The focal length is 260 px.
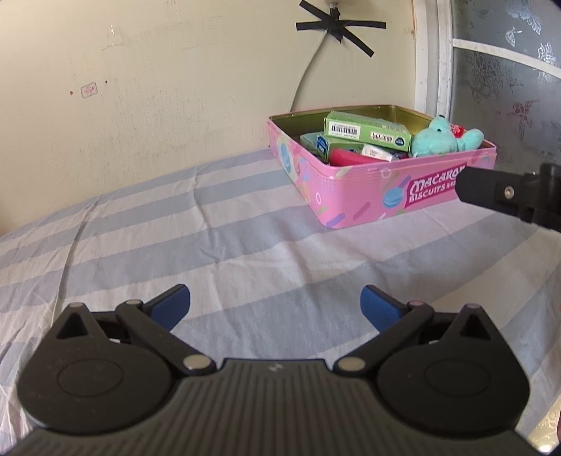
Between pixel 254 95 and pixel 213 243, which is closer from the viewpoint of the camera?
pixel 213 243

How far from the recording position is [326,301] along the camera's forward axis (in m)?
0.199

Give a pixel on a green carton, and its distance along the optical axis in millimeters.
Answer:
[366, 131], 320 millimeters

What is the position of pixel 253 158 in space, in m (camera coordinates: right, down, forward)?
(-0.039, -0.126, 0.469)

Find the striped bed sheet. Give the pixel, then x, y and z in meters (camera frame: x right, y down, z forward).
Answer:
(217, 225), at (-0.066, -0.002, 0.301)

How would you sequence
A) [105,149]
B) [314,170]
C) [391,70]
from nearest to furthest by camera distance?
[314,170] → [105,149] → [391,70]

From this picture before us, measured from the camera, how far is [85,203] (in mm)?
418

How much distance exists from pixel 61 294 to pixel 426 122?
0.643m

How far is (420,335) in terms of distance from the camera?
0.256ft

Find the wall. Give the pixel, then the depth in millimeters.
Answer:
(158, 77), 375 millimeters

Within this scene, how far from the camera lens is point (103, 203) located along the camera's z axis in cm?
40.5

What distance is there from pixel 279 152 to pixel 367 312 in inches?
12.94

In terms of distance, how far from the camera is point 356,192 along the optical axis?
0.246 m

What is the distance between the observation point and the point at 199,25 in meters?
0.343

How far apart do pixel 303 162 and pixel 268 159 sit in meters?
0.179

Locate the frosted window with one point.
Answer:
(508, 81)

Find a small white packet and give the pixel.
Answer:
(377, 153)

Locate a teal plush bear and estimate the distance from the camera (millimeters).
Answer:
(444,140), 272 millimeters

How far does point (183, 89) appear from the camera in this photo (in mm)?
403

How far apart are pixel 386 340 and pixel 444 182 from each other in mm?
276

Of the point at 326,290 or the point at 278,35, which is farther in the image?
the point at 278,35

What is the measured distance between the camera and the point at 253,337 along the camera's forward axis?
18.0cm

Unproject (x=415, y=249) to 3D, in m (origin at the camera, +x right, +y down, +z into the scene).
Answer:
(0.139, 0.023, 0.229)
